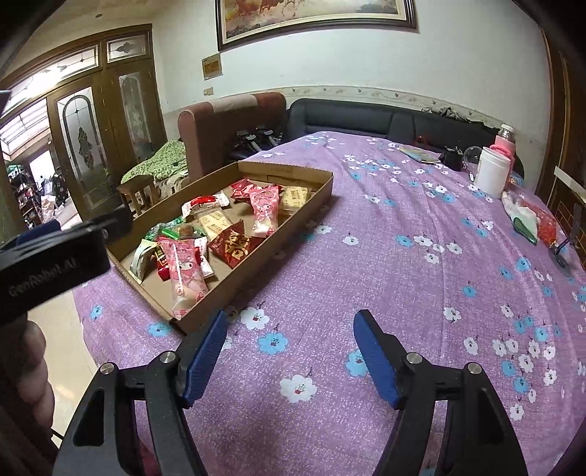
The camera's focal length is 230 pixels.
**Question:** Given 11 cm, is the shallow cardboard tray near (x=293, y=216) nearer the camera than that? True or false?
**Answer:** False.

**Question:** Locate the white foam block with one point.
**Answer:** There isn't a white foam block in this view.

